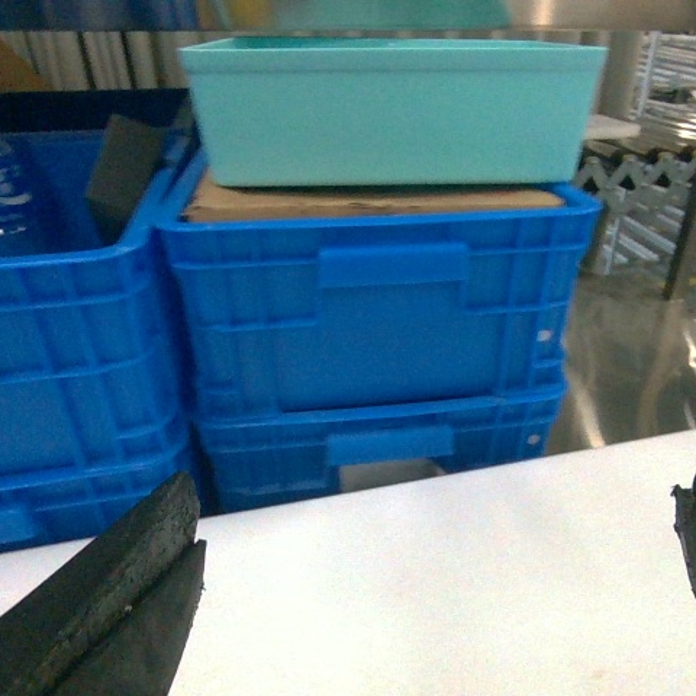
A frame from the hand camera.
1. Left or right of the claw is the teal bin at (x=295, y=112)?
left
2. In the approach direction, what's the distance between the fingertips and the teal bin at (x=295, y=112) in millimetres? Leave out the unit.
399
